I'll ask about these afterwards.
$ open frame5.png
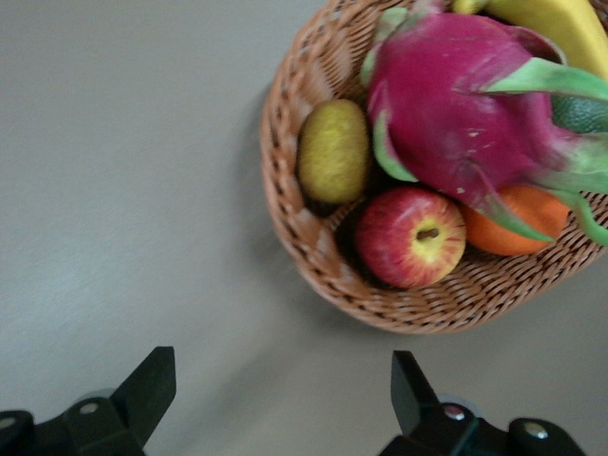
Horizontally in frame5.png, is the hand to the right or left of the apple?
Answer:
Left.
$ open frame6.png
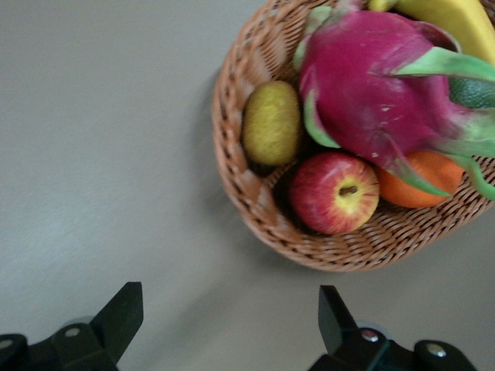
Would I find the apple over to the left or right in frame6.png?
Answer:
Right.
